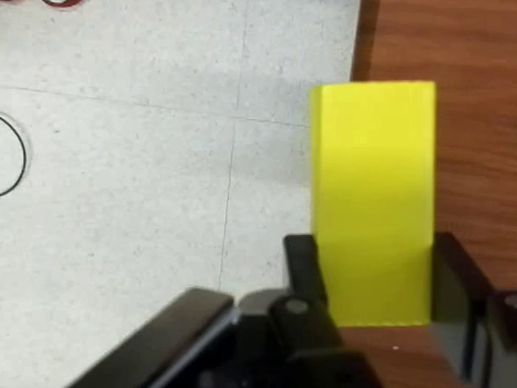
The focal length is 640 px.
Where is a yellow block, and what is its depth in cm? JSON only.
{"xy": [371, 116], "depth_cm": 15.5}
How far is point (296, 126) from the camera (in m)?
1.06
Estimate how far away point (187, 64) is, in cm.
105.9
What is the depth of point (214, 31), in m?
1.04
